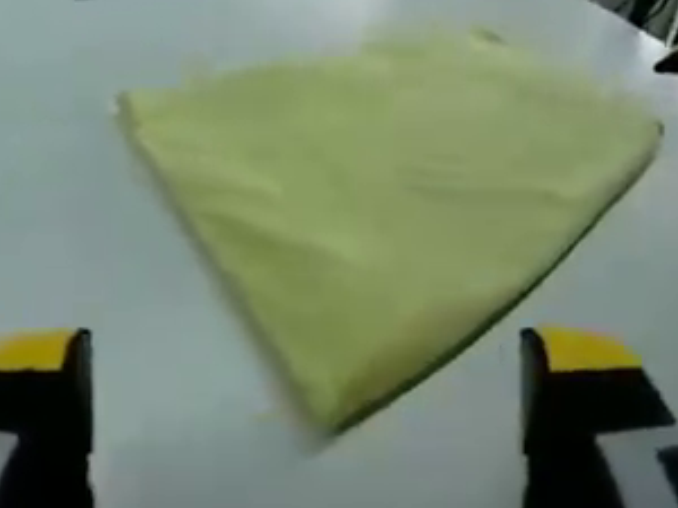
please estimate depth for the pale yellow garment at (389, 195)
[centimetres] 25.5cm
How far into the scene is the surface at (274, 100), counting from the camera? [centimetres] 29.2cm
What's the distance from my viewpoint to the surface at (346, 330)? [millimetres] 199mm
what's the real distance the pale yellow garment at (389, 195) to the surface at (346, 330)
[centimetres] 8.8cm
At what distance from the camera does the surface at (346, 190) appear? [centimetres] 25.2cm
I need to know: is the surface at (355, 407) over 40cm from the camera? no
